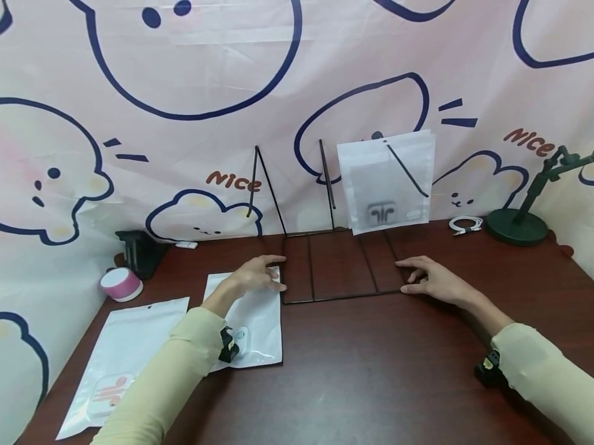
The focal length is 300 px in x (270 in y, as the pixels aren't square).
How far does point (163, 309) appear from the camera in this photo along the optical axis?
24.21 inches

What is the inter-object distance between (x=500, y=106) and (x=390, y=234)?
0.36 m

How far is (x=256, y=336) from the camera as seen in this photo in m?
0.53

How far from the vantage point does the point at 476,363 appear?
0.45 metres

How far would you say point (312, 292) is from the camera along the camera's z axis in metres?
0.60

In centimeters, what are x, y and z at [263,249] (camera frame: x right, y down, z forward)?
(-8.0, 7.5, 73.1)

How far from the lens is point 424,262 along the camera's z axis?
57.1 centimetres

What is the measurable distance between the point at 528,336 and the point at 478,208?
15.91 inches

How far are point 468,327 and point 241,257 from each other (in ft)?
1.63

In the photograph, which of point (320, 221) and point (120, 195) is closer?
point (120, 195)

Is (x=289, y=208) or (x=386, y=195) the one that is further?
(x=289, y=208)

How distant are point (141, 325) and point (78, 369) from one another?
110 mm

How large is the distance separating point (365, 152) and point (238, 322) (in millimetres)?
418

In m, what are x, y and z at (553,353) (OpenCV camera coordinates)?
(0.325, 0.184, 0.350)

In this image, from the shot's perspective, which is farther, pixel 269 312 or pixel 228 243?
pixel 228 243

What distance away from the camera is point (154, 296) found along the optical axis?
2.121 ft

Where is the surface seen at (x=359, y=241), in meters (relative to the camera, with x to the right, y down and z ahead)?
(0.152, 0.050, 0.709)

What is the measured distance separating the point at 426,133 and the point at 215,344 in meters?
0.51

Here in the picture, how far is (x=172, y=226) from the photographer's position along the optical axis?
2.267 ft

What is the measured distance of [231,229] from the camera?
0.71 m

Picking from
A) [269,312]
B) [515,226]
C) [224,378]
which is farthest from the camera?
[515,226]

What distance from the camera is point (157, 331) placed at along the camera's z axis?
1.875 ft

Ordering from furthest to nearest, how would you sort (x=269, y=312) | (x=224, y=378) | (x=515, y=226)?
(x=515, y=226) > (x=269, y=312) > (x=224, y=378)
